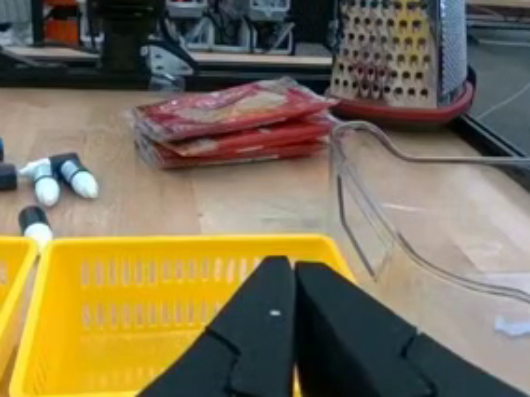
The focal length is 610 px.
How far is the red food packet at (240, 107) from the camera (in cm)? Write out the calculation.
True size ≈ 16.9 cm
Endpoints: (136, 127), (314, 93)
Size in the image = sqrt((314 - 136)^2 + (127 - 93)^2) = 181 px
Depth = focal length * true size / size in the image = 610 * 16.9 / 181 = 57.0 cm
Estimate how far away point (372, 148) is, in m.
0.609
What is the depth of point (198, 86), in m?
0.732
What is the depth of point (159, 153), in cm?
53.1
